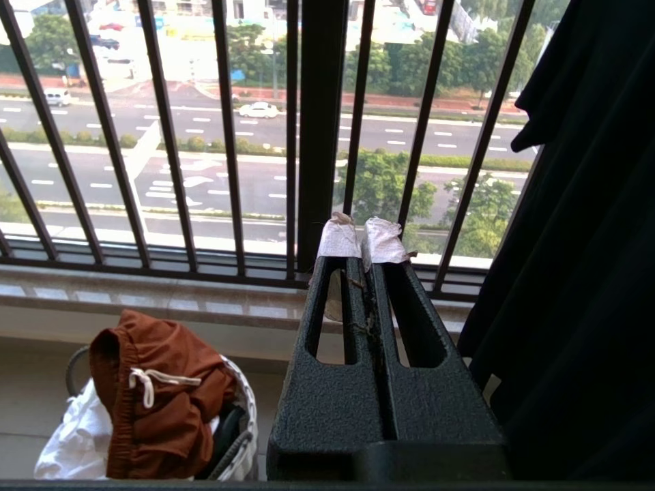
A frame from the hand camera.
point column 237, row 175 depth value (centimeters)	98.1
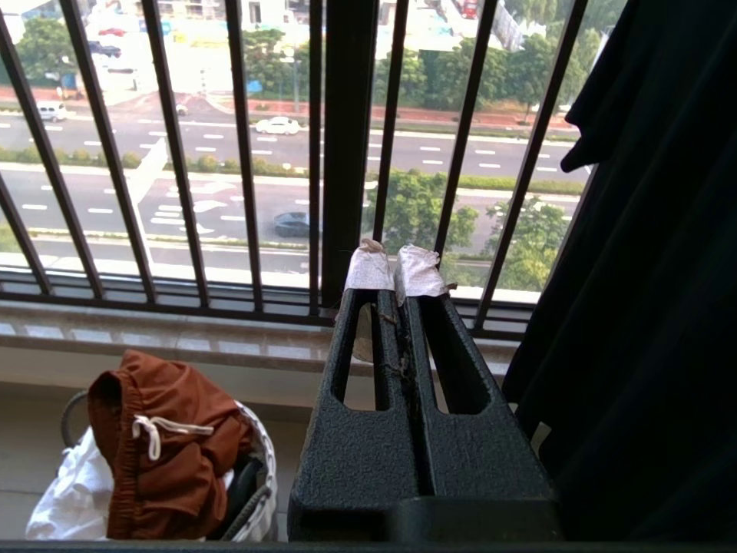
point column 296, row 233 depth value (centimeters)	108.4
